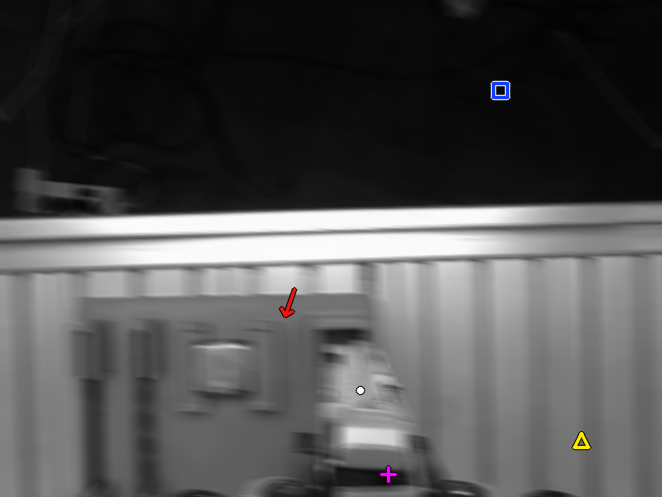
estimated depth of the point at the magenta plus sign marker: 12.2cm
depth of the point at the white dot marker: 16.8cm
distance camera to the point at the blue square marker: 120.2cm
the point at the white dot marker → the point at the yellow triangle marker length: 26.4cm
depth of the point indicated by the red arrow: 33.2cm
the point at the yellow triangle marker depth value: 34.7cm
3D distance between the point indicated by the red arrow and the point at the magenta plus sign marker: 21.5cm
